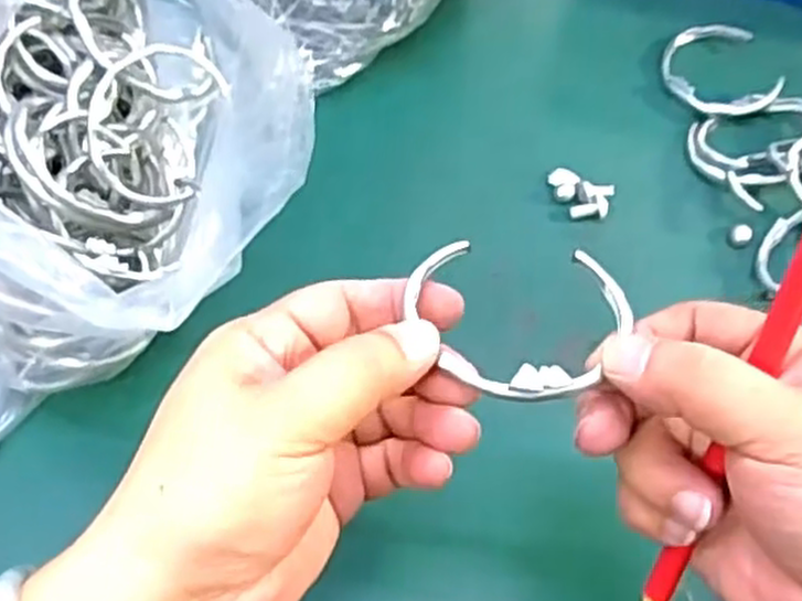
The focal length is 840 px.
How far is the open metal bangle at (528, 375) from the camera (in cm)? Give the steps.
Opposite edges: (403, 318), (633, 318)
True span ≈ 6.9 cm
Apparent span = 633 - 403 = 230 px
Distance from the camera = focal length · true span / apparent span = 840 · 6.9 / 230 = 25.2 cm
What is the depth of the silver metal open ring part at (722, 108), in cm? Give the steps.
Opposite edges: (661, 79), (783, 79)
True span ≈ 6.5 cm
Apparent span = 783 - 661 = 122 px
Distance from the camera = focal length · true span / apparent span = 840 · 6.5 / 122 = 44.8 cm
